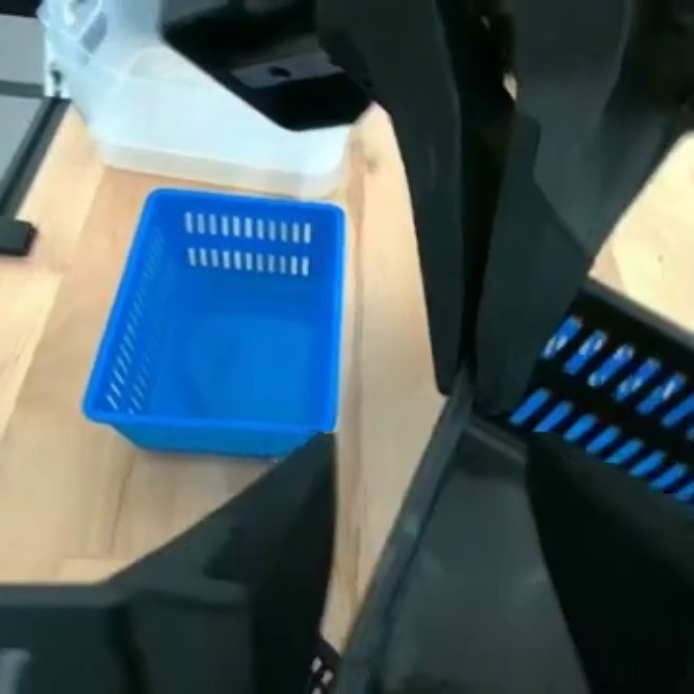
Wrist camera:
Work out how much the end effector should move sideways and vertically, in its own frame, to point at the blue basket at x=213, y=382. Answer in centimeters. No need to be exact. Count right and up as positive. -10, -8
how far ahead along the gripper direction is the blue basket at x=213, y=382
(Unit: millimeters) 221
